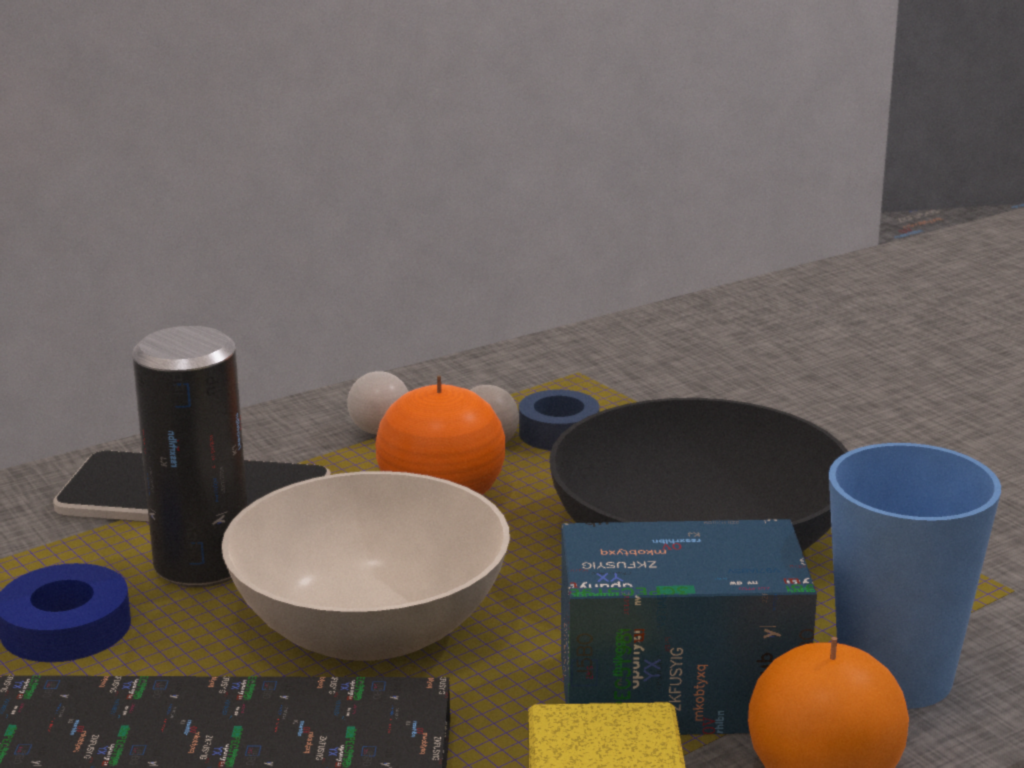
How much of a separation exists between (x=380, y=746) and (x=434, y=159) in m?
0.755

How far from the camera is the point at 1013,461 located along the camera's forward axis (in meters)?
1.098

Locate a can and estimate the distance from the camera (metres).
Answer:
[190,449], 0.927 metres

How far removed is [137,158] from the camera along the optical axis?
132.0 cm

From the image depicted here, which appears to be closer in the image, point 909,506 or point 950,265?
point 909,506

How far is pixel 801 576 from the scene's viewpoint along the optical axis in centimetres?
82.3

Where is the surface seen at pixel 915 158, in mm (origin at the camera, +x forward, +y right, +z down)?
(3622, 816, -456)

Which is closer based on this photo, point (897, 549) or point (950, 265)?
point (897, 549)

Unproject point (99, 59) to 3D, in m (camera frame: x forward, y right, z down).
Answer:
(1.278, -0.294, -0.231)

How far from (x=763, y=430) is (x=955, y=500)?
198mm

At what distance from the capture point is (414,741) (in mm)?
794

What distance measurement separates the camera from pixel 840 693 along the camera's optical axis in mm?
766

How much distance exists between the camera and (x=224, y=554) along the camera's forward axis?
2.925 feet

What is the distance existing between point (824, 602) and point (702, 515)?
0.347ft

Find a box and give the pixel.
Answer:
[681, 614]

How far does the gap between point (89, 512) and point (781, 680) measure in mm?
445

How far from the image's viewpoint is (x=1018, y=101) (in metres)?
3.611

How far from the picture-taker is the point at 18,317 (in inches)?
51.63

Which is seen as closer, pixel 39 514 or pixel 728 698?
pixel 728 698
